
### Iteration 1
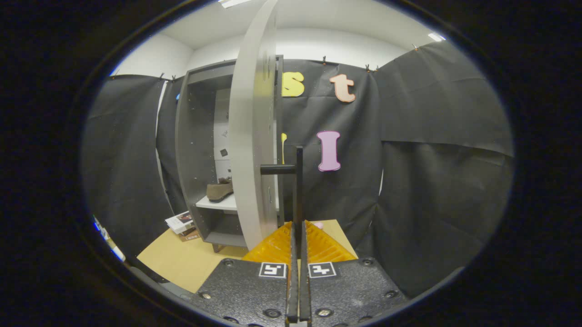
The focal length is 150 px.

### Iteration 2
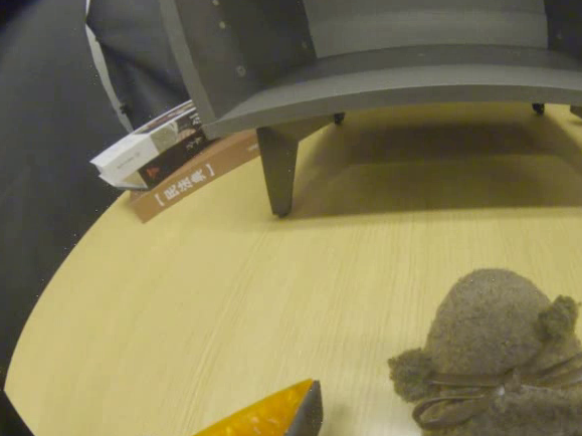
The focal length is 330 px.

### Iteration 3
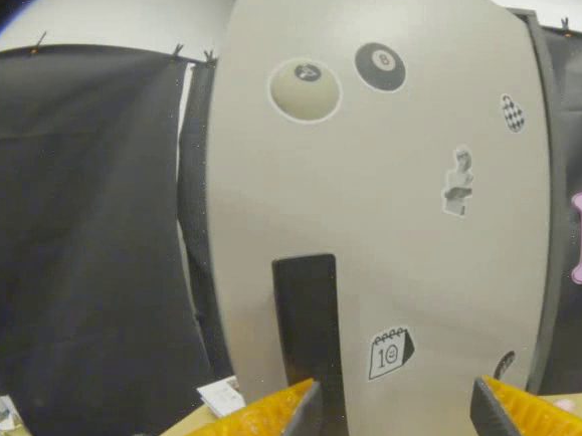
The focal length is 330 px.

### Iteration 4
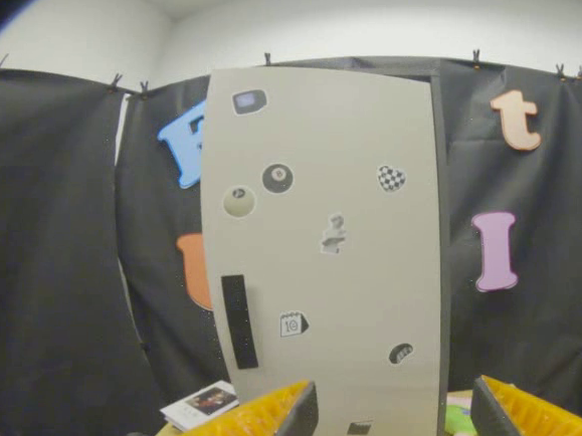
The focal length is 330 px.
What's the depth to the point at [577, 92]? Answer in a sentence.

It's about 83.5 cm away.

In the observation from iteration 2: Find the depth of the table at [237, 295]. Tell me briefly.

Looks like 25.9 cm.

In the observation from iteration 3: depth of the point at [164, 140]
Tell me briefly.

About 118.8 cm from the camera.

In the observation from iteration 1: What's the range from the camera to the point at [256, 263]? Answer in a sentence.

It's about 6.1 cm away.

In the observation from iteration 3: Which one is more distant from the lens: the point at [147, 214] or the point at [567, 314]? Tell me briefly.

Probably the point at [147, 214].

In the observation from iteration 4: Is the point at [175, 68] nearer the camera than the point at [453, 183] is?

no

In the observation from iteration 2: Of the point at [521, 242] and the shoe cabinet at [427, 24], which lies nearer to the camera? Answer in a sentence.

It looks like the point at [521, 242] is nearer.

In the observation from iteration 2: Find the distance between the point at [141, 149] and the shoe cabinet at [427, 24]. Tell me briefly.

Roughly 44.2 cm.

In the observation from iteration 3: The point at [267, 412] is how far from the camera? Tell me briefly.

About 11.3 cm.

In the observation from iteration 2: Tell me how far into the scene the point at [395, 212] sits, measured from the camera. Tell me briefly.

Roughly 27.5 cm from the viewpoint.

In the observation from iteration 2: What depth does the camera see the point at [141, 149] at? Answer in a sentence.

That's 42.7 cm.

